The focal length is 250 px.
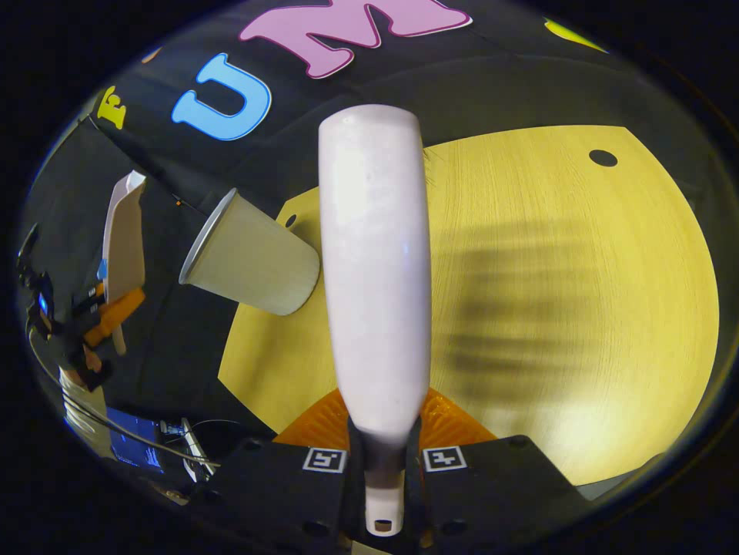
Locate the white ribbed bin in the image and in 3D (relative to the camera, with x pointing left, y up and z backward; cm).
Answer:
[252,262], at (20.0, 3.0, -38.8)

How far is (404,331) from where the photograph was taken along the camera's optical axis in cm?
7.9

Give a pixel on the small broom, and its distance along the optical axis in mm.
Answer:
(376, 262), 76 mm

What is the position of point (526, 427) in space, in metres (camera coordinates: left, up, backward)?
(-0.152, -0.165, -0.160)

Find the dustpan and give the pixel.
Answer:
(126, 231)

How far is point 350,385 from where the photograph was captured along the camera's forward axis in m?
0.08

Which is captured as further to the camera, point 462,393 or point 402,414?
point 462,393

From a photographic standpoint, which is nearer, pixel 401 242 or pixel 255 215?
pixel 401 242

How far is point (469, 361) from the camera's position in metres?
0.24

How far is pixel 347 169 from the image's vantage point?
7.3 centimetres

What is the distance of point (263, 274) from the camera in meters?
0.41

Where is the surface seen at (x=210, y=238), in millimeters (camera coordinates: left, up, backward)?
(251, 71, -327)

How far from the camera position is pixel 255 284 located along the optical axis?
1.335ft

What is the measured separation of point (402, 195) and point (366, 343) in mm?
56

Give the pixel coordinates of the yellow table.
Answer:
(560, 293)

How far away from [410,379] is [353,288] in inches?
1.69

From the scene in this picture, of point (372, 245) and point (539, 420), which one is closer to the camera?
point (372, 245)

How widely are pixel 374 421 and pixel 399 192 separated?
0.10m

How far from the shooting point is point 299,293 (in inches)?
18.46

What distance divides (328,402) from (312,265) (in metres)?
0.41

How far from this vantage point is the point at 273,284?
16.86 inches
